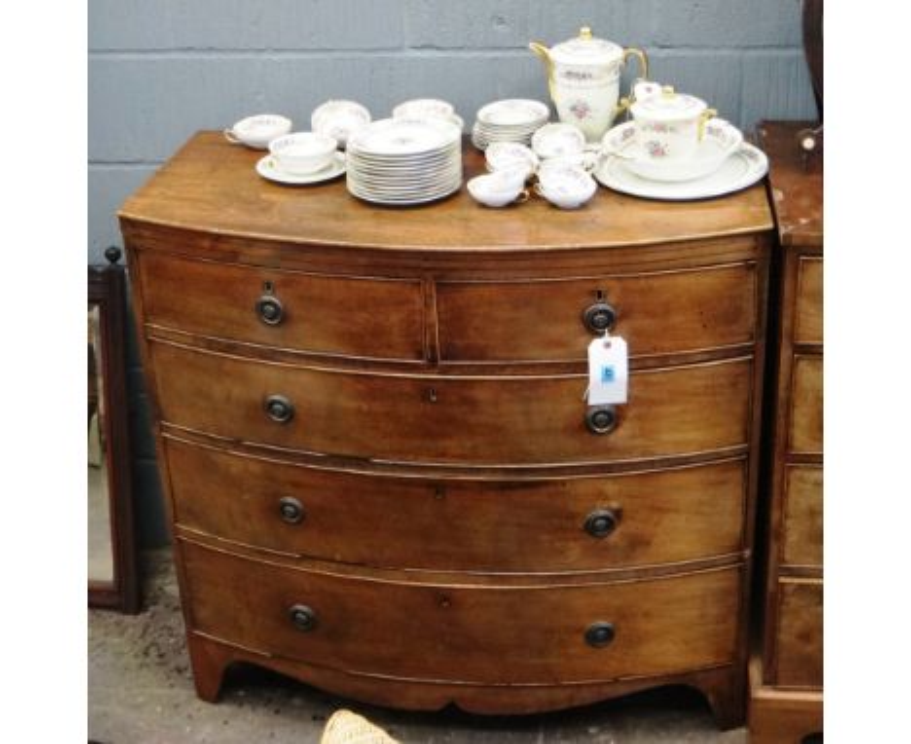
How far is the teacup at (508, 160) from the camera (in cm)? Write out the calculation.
Opposite edges: (483, 152), (539, 163)
True span ≈ 10.3 cm
Apparent span = √((539 - 483)² + (163 - 152)²) = 57 px
Focal length ≈ 1370 px
Distance = focal length × true span / apparent span = 1370 × 10.3 / 57 = 247.6 cm
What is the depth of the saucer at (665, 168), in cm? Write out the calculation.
Opposite edges: (599, 152), (742, 143)
True span ≈ 25.4 cm
Apparent span = √((742 - 599)² + (152 - 143)²) = 143 px
Distance = focal length × true span / apparent span = 1370 × 25.4 / 143 = 243.3 cm
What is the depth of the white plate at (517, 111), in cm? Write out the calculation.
Opposite edges: (476, 113), (550, 111)
True span ≈ 14.4 cm
Apparent span = √((550 - 476)² + (113 - 111)²) = 74 px
Distance = focal length × true span / apparent span = 1370 × 14.4 / 74 = 266.6 cm
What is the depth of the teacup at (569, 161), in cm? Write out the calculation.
Opposite edges: (539, 160), (599, 160)
True span ≈ 10.9 cm
Apparent span = 599 - 539 = 60 px
Distance = focal length × true span / apparent span = 1370 × 10.9 / 60 = 248.9 cm
